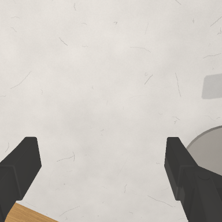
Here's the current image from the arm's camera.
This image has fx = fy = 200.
Query: Tell which is farther away: the spot at (x=64, y=34) or the spot at (x=155, y=118).
Result: the spot at (x=155, y=118)
Query: Tell which is farther away: the spot at (x=84, y=80) or the spot at (x=133, y=182).
Result: the spot at (x=133, y=182)
Query: Tell which is farther away: the spot at (x=170, y=118) or the spot at (x=77, y=34).
Result: the spot at (x=170, y=118)
Query: Depth reading at the spot at (x=173, y=84)?
Result: around 17.7 cm
